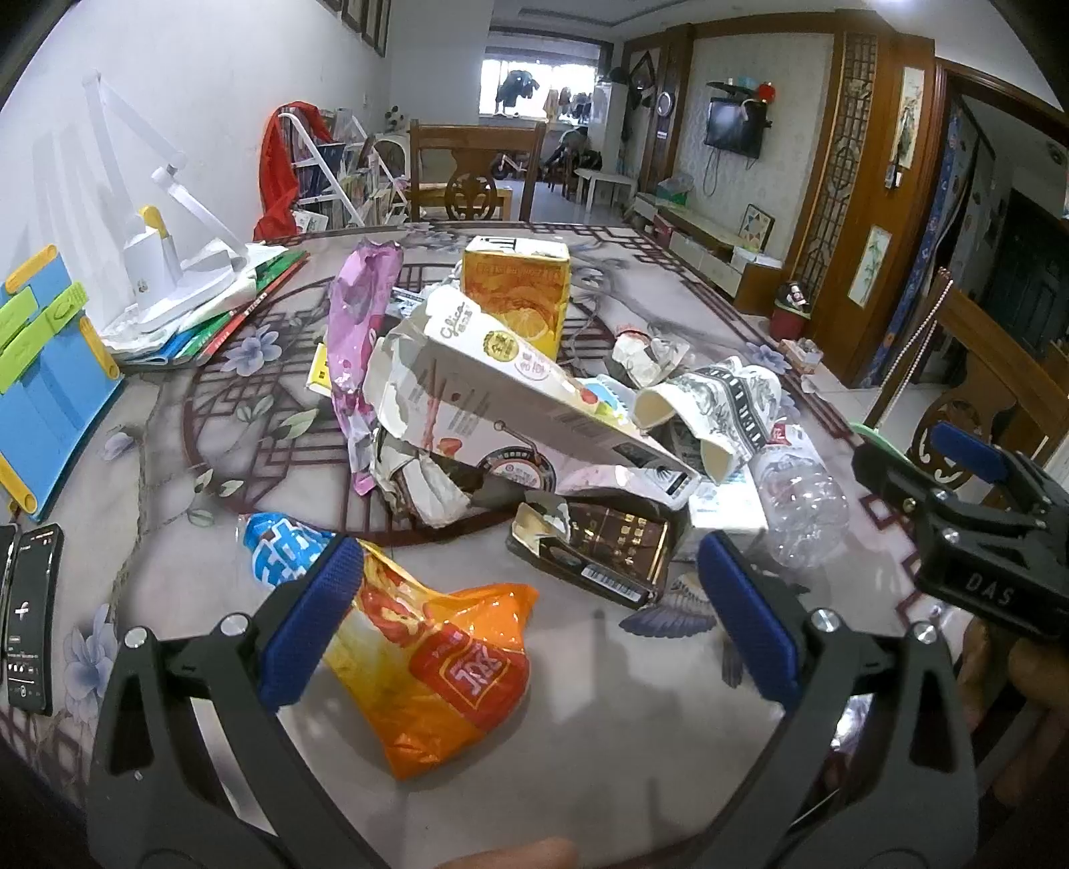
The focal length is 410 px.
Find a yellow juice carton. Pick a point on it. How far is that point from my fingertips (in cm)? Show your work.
Where the fingertips would meet: at (531, 526), depth ≈ 13.1 cm
Yellow juice carton: at (518, 290), depth ≈ 21.5 cm
Forward = object depth - fingertip depth = 21.5 - 13.1 = 8.4 cm
Right of the fingertips ≈ -0.7 cm
Down from the fingertips ≈ -10.4 cm
Total distance = √(forward² + right² + down²) = √(8.4² + (-0.7)² + (-10.4)²) = 13.4 cm
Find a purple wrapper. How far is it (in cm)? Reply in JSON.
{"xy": [358, 333], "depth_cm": 22.7}
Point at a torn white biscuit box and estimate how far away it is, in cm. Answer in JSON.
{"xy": [495, 394], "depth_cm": 17.5}
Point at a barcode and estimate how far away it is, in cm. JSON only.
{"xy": [613, 584], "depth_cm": 19.8}
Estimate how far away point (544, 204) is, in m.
4.08
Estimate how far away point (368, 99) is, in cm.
188.3
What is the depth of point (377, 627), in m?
0.13
